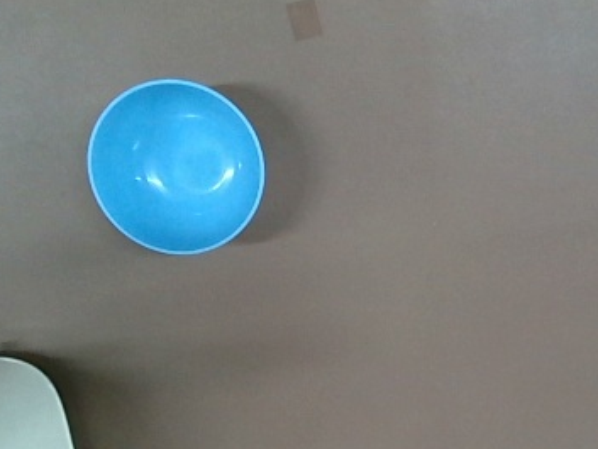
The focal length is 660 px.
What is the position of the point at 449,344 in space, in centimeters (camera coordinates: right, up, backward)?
(14.0, -11.2, -59.2)

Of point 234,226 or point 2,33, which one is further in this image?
point 2,33

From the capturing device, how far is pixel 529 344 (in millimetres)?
583

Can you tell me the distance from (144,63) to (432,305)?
0.322 meters

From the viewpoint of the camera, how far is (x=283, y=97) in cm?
56.9

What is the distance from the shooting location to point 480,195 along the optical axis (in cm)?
56.4

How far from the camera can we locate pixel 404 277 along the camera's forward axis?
585 millimetres

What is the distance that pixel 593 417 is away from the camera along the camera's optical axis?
590 millimetres

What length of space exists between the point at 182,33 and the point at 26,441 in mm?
359

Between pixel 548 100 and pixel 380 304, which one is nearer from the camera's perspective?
pixel 548 100

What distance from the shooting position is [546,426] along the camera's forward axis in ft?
1.957

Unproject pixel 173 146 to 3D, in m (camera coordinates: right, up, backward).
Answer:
(-0.103, 0.065, -0.582)

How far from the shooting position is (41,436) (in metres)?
0.587

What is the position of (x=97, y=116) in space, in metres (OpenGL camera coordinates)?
(-0.167, 0.090, -0.591)

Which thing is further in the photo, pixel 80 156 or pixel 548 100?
pixel 80 156

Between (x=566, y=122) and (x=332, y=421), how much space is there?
13.68 inches

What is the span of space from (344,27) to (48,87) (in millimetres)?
252

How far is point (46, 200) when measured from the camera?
609 millimetres

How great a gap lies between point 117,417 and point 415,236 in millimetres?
330

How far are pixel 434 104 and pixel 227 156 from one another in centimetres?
18.1

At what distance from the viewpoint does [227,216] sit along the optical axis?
565 mm
